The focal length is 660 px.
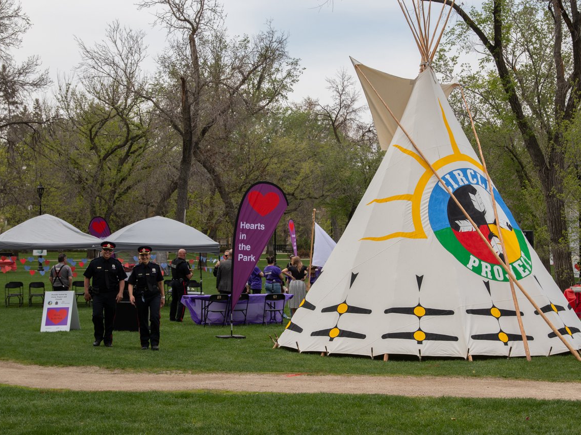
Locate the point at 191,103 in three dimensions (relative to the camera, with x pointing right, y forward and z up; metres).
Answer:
(-4.15, 27.60, 4.78)

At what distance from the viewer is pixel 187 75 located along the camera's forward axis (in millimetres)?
28661

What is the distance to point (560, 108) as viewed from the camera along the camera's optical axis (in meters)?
19.3

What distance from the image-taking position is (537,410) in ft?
22.5

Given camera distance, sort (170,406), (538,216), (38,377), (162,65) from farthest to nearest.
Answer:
(162,65) → (538,216) → (38,377) → (170,406)

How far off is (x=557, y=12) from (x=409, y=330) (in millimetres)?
12755

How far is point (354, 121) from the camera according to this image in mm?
55619

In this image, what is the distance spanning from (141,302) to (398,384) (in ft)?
17.7

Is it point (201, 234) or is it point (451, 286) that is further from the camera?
point (201, 234)

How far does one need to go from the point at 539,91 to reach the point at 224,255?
50.2 feet

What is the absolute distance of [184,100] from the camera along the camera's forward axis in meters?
26.7

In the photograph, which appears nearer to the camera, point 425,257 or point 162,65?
point 425,257

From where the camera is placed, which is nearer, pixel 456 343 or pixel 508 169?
pixel 456 343

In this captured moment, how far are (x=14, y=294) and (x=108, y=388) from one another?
47.7 ft

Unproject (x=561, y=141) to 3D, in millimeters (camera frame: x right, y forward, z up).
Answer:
(7828, 18960, 2200)

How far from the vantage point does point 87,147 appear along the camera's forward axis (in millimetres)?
37263

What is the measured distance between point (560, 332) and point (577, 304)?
8444mm

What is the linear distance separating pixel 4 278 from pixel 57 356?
2607 centimetres

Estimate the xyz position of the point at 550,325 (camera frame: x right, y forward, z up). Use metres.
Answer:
(4.09, 10.36, -1.71)

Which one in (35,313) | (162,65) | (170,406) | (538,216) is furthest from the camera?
(162,65)

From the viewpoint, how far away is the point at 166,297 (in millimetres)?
24349

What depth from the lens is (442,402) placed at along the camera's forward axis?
7.32 metres

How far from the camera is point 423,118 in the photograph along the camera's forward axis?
509 inches
